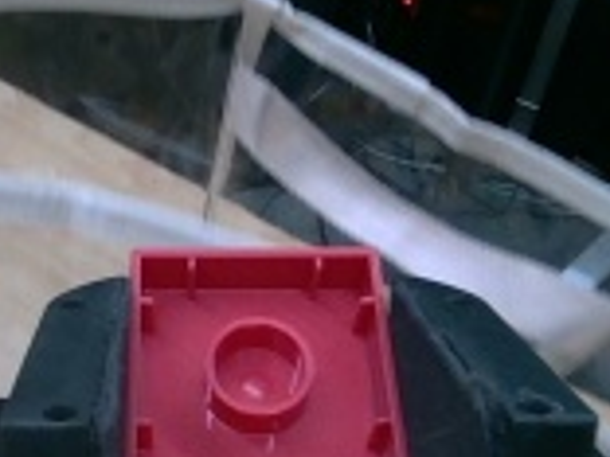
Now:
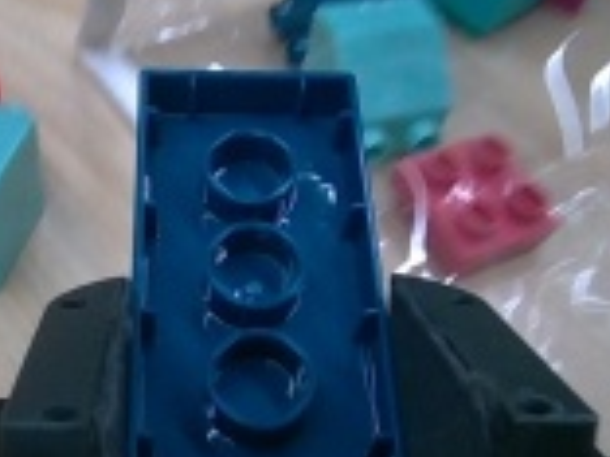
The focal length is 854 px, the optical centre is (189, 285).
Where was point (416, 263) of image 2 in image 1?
out of view
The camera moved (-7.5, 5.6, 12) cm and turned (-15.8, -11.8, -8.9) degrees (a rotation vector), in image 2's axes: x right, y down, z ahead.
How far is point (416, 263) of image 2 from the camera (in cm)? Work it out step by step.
Match in image 1: out of view, so can't triangulate
Estimated depth ≈ 21.5 cm
